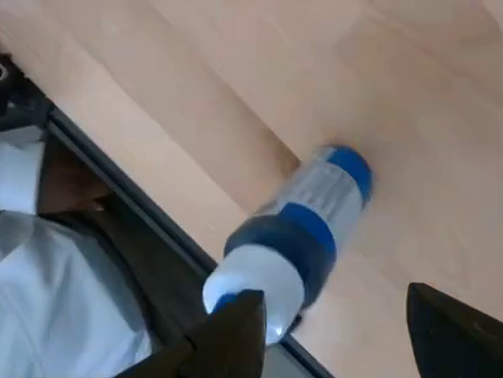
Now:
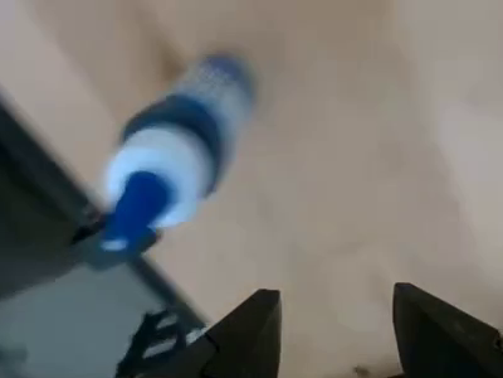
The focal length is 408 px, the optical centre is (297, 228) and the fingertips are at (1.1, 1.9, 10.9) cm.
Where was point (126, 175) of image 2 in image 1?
[219, 296]
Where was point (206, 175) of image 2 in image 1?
[301, 292]
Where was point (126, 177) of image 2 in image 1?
[219, 297]
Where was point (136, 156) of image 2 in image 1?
[225, 281]
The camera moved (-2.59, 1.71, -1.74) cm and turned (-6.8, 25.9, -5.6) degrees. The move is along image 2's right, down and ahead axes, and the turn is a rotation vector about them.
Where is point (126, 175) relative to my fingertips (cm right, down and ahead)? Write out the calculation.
Same point in image 1: (219, 296)
Lens distortion: small
Corrected for the turn = (219, 296) rotated by (6.8, -25.9, 5.6) degrees = (-10, 236)
Parallax in x = -10 − 126 = -136 px
Pixels from centre = -10 − 297 = -307 px
Depth = (focal length × move right − pixels from centre × move ahead) / parallax = (408 × (-2.59) − (-307) × (-1.74)) / (-136) = (-1056.72 − 534.18) / (-136) = -1590.9 / (-136) = 11.7 cm
Right of the camera = (x − centre x) × depth / focal length = (126 − 297) × 11.7 / 408 = -4.9 cm
Down from the camera = (y − centre y) × depth / focal length = (175 − 228) × 11.7 / 408 = -1.5 cm
Offset = (right, down, depth) − fingertips = (-4.9, -1.5, 11.7) − (1.1, 1.9, 10.9) = (-6.0, -3.4, 0.8) cm
Between the fingers? no
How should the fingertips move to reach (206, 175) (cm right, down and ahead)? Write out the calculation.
Same point in image 1: (301, 292)
Lens distortion: small
Corrected for the turn = (301, 292) rotated by (6.8, -25.9, 5.6) degrees = (100, 237)
Parallax in x = 100 − 206 = -106 px
Pixels from centre = 100 − 297 = -197 px
Depth = (focal length × move right − pixels from centre × move ahead) / parallax = (408 × (-2.59) − (-197) × (-1.74)) / (-106) = (-1056.72 − 342.78) / (-106) = -1399.5 / (-106) = 13.2 cm
Right of the camera = (x − centre x) × depth / focal length = (206 − 297) × 13.2 / 408 = -2.9 cm
Down from the camera = (y − centre y) × depth / focal length = (175 − 228) × 13.2 / 408 = -1.7 cm
Offset = (right, down, depth) − fingertips = (-2.9, -1.7, 13.2) − (1.1, 1.9, 10.9) = (-4.0, -3.6, 2.3) cm
Between the fingers? no
